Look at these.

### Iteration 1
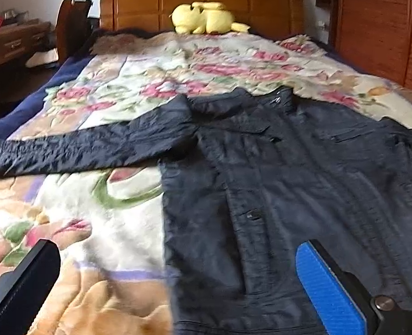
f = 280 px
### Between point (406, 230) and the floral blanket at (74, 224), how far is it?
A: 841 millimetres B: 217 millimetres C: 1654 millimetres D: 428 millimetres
D: 428 millimetres


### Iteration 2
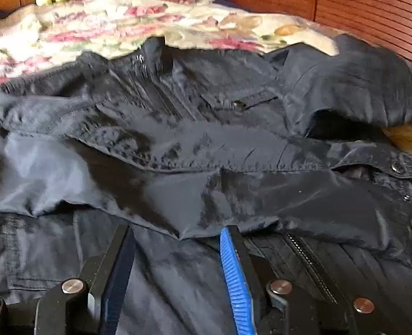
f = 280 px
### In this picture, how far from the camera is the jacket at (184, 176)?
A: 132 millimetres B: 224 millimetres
B: 224 millimetres


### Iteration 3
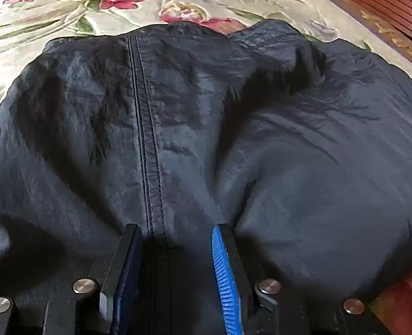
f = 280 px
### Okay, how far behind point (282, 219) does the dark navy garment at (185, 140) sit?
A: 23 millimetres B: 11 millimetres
A: 23 millimetres

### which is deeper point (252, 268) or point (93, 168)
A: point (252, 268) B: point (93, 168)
B: point (93, 168)

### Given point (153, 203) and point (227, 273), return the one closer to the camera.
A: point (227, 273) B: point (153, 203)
A: point (227, 273)

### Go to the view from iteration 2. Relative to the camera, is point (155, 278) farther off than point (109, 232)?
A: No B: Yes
A: No

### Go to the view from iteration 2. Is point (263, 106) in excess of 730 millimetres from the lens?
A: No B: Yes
A: No


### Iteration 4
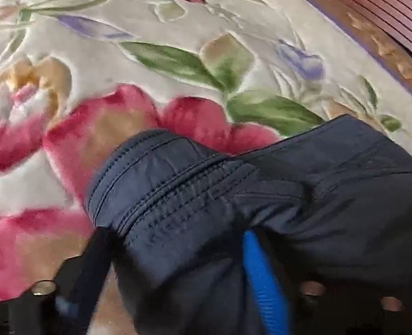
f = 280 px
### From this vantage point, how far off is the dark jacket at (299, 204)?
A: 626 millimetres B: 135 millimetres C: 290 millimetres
B: 135 millimetres

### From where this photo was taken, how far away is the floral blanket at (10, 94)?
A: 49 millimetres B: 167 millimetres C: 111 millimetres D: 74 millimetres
B: 167 millimetres

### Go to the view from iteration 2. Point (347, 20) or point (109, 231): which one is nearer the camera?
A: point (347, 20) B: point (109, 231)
B: point (109, 231)

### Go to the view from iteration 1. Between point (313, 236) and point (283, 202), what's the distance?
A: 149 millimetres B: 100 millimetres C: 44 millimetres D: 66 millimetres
D: 66 millimetres

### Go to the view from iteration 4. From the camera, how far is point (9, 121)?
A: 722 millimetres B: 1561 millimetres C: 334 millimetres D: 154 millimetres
D: 154 millimetres

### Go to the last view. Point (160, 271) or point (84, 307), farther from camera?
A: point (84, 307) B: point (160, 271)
B: point (160, 271)

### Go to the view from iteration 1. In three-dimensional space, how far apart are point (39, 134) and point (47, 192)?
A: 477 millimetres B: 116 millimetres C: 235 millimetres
C: 235 millimetres

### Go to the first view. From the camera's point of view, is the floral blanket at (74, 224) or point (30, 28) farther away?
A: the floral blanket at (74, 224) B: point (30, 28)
B: point (30, 28)

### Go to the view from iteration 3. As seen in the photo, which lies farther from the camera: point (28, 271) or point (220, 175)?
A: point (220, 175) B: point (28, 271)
A: point (220, 175)

